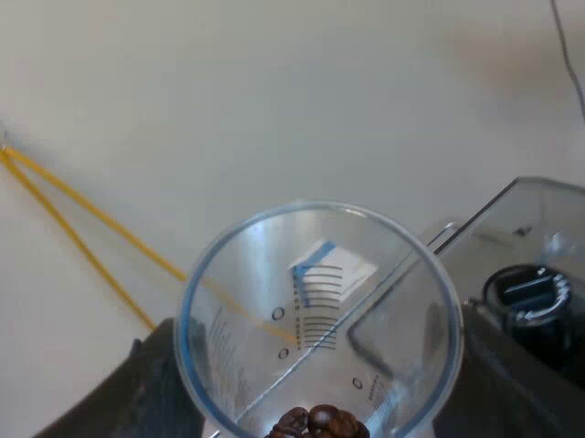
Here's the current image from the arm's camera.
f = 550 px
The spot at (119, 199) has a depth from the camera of 879 mm.
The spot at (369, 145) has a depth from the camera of 1073 mm.
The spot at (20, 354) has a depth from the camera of 879 mm.
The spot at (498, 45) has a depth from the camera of 1137 mm.
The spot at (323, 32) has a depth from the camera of 962 mm.
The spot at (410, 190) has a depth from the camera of 1097 mm.
